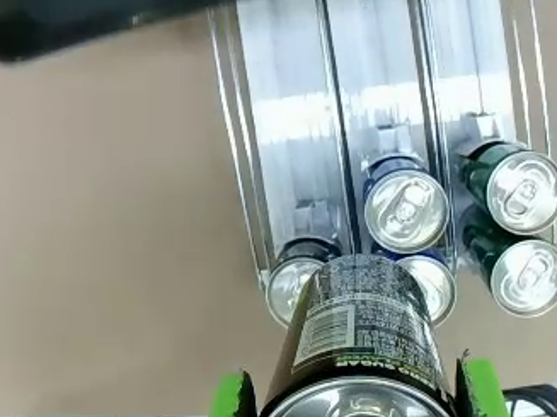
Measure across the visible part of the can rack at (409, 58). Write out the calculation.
Real span ≈ 26.8 cm
Edges: (233, 152), (544, 95)
Span in pixels = √((544 − 233)² + (152 − 95)²) = 316 px
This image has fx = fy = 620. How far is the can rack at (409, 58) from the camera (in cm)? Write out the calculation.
Depth = focal length × real span / span in pixels = 620 × 26.8 / 316 = 52.6 cm
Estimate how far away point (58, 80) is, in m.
0.509
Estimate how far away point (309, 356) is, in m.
0.143
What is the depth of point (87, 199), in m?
0.533
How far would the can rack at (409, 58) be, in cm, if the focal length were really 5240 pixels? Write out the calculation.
Depth = focal length × real span / span in pixels = 5240 × 26.8 / 316 = 444.4 cm
